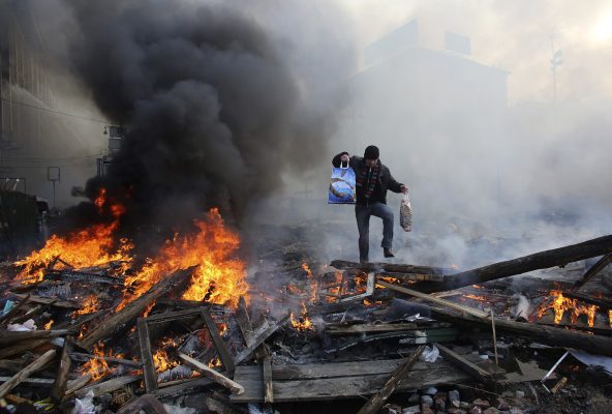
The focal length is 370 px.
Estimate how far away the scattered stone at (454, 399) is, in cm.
322.8
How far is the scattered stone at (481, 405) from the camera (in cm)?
314.2
